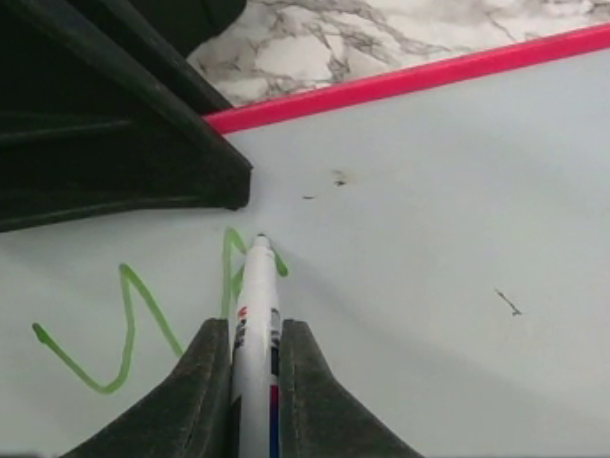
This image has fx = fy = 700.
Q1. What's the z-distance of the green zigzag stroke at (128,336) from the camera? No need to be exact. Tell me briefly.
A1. It's roughly 200mm from the lens.

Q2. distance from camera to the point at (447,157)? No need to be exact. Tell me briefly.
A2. 182mm.

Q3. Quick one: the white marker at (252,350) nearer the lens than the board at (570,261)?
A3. Yes.

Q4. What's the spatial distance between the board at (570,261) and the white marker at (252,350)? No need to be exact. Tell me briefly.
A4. Straight line: 100mm.

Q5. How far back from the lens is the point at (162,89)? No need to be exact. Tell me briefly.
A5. 165mm or so.

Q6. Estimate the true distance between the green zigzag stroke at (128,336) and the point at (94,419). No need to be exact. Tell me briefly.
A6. ~30mm

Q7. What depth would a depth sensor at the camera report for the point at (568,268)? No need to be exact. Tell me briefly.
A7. The camera is 191mm from the point at (568,268).

